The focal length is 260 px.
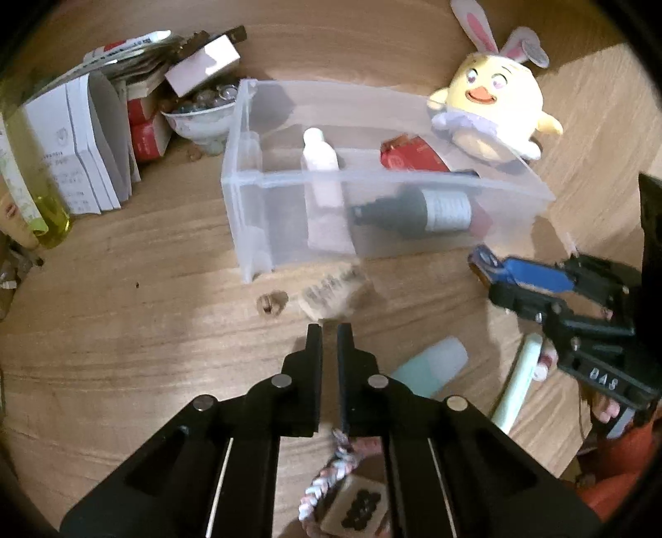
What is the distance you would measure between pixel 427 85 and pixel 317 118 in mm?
243

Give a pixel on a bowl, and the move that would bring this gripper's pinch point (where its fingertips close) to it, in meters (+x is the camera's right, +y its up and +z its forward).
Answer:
(202,121), offset (-0.120, 0.174, 0.059)

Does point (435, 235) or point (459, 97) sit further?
point (459, 97)

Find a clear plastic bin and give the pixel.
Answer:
(388,178)

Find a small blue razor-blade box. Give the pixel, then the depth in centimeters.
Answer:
(533,272), 13.7 centimeters

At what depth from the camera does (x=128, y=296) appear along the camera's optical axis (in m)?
0.13

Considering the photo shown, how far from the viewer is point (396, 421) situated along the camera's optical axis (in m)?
0.06

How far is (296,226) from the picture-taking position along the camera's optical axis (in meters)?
0.13

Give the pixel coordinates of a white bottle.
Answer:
[321, 165]

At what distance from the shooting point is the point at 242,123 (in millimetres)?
126

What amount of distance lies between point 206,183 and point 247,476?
0.22 meters

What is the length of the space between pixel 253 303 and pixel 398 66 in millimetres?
375

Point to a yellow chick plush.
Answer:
(492, 121)

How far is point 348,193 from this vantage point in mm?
114

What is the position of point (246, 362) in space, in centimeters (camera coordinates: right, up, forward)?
(-4.5, -5.1, 12.5)

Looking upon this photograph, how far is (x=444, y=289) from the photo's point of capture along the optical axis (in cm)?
17.1

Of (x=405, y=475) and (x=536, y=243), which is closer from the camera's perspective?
(x=405, y=475)

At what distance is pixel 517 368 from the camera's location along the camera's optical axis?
13.1cm

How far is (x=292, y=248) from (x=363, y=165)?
0.484 feet

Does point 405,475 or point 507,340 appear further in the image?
point 507,340

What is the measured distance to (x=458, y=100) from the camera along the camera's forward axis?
27.0cm

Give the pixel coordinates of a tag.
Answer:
[352, 496]

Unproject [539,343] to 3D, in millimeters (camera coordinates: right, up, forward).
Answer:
(158, -57, 137)
